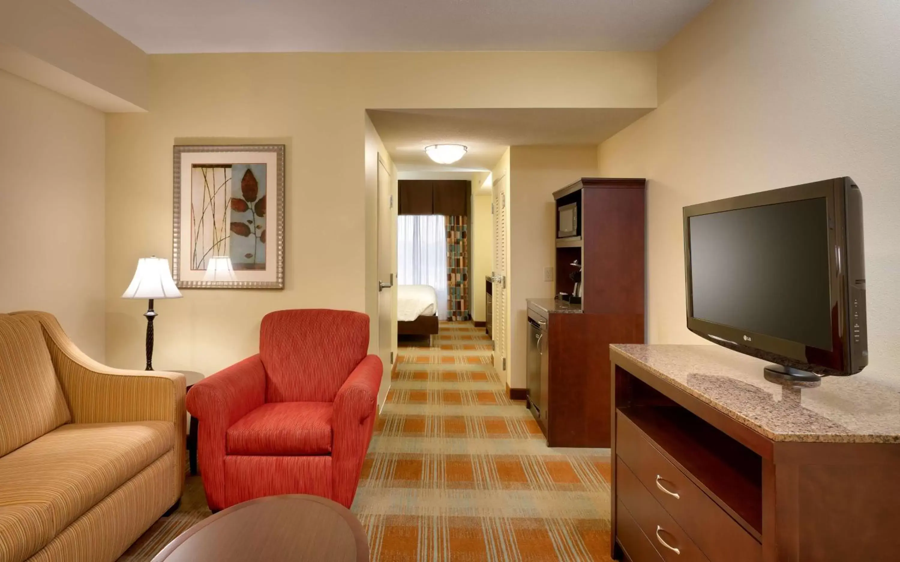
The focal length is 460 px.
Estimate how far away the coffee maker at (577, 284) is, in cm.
370.3
